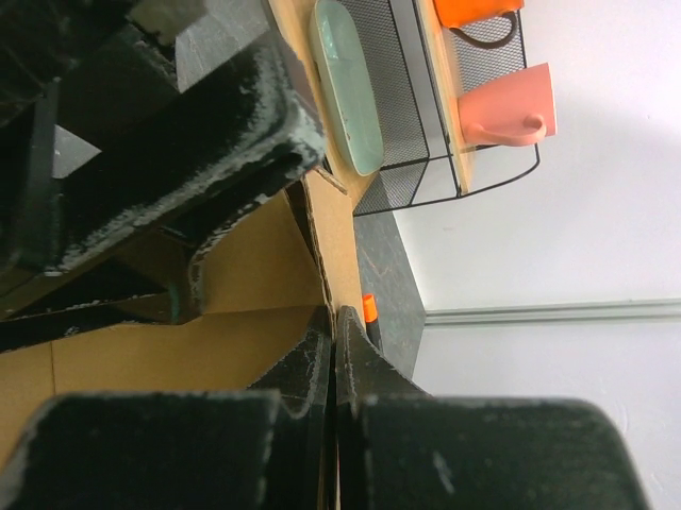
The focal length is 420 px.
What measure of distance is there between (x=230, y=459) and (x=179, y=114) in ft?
0.186

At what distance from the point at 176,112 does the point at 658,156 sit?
732 millimetres

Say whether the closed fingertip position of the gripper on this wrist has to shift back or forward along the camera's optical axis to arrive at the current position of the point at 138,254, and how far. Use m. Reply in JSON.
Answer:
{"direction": "back", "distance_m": 0.045}

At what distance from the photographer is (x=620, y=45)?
53.5 cm

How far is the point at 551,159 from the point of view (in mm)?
647

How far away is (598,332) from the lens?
744mm

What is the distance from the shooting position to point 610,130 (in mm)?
596

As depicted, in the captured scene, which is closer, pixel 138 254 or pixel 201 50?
pixel 138 254

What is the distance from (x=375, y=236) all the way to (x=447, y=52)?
0.286 m

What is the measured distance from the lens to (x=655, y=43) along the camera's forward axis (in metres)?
0.523

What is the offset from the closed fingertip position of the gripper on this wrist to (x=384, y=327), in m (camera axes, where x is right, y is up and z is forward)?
(0.075, -0.094, 0.515)

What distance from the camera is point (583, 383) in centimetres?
67.5

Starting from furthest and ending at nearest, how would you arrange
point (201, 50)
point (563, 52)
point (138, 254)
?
1. point (563, 52)
2. point (201, 50)
3. point (138, 254)

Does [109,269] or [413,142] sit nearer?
[109,269]

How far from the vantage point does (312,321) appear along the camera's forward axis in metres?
0.125

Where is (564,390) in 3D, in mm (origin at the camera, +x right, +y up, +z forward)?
(370, -221, 676)

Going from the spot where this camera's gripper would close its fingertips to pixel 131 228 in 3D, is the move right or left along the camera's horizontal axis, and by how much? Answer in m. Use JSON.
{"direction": "left", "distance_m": 0.032}

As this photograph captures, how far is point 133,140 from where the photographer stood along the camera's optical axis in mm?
72

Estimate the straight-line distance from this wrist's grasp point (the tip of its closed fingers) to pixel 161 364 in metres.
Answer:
0.085

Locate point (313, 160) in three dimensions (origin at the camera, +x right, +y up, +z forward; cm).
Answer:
(-0.4, 1.5, 6.5)

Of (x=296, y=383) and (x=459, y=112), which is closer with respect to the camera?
(x=296, y=383)

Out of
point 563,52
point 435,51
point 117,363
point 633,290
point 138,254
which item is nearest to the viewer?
point 138,254

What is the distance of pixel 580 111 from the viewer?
1.951 ft

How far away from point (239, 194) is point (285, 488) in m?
0.047

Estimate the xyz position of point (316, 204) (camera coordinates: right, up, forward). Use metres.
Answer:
(-0.007, 0.016, 0.130)

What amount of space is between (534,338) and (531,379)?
98 millimetres

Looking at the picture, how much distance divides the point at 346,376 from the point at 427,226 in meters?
0.730
